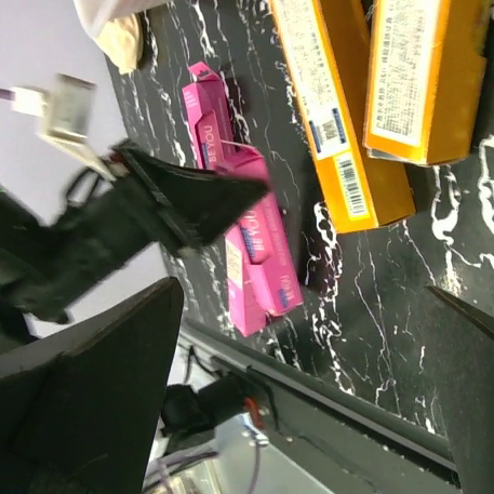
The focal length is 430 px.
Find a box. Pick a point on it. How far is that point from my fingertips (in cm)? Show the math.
Where the fingertips would meet: pixel (295, 294), depth ≈ 14.9 cm
Box: pixel (431, 17), depth ≈ 20.5 cm
Ahead = object depth − fingertip depth = 20.5 − 14.9 = 5.6 cm
Right of the fingertips ≈ 6.6 cm
Down from the fingertips ≈ -12.7 cm
Distance = √(ahead² + right² + down²) = √(5.6² + 6.6² + (-12.7)²) = 15.4 cm
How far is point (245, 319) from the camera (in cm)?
52.1
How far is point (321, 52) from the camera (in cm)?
27.3
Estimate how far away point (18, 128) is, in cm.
74.7
